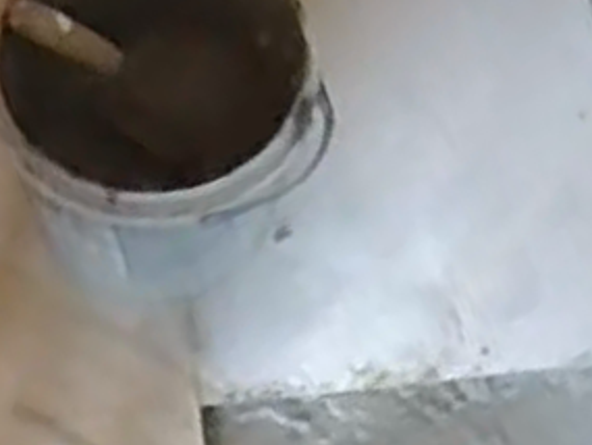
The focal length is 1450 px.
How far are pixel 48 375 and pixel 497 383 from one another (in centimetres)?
46.2

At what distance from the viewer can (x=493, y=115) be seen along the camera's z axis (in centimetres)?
160.0

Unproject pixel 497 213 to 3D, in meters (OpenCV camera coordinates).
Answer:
(0.216, -0.010, 1.561)

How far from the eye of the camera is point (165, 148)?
151.3 centimetres

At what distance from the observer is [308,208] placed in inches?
60.32

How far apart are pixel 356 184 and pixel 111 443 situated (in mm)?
379

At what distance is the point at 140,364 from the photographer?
146.3 centimetres

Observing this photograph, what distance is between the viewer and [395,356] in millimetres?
1481

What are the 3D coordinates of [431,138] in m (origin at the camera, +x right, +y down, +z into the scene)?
(0.147, -0.092, 1.584)

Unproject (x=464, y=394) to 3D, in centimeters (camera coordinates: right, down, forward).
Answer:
(17.4, 17.7, 150.4)

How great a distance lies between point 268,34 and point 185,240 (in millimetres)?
233

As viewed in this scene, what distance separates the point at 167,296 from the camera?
1.48m

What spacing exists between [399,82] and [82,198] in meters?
0.50

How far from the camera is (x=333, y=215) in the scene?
60.46 inches

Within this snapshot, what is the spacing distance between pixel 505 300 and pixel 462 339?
6.9 centimetres

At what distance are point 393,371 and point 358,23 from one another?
1.334ft

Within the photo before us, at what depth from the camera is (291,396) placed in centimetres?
146.6

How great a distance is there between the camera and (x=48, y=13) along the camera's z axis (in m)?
1.27
